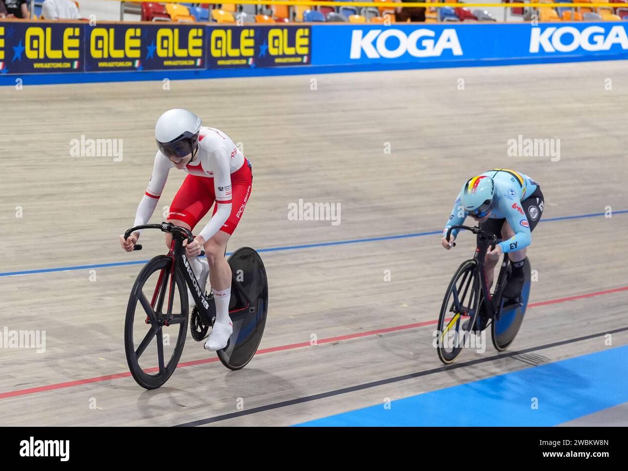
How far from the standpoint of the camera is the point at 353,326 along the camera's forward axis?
4.89m

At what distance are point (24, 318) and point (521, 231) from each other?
261 centimetres

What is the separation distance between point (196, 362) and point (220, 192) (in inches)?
39.4

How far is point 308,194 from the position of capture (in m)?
7.50

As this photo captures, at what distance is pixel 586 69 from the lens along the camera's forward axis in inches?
549

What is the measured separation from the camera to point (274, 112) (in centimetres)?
988

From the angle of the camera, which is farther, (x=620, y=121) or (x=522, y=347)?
(x=620, y=121)

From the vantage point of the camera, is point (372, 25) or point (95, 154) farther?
point (372, 25)

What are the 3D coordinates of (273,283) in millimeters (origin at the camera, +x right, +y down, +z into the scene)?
(-260, 307, 5469)

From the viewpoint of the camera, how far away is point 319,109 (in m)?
10.2

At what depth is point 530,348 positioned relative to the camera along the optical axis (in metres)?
4.75

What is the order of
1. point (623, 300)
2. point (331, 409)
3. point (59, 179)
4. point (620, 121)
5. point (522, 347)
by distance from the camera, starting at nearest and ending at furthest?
point (331, 409), point (522, 347), point (623, 300), point (59, 179), point (620, 121)

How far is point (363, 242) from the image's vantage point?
21.2ft

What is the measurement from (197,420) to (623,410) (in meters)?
1.97

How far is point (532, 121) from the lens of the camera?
35.5ft

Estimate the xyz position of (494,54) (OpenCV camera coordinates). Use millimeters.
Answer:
(2845, -2845, 13515)

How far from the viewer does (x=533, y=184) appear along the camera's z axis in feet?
15.0

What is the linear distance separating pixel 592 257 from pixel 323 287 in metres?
2.36

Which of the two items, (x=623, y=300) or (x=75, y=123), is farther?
(x=75, y=123)

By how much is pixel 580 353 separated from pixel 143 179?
417cm

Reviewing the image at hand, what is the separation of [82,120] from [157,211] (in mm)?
2388

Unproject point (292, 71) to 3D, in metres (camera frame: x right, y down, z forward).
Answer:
(-0.29, -2.22, 11.67)

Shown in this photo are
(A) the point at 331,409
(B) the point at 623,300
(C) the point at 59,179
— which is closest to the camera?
(A) the point at 331,409
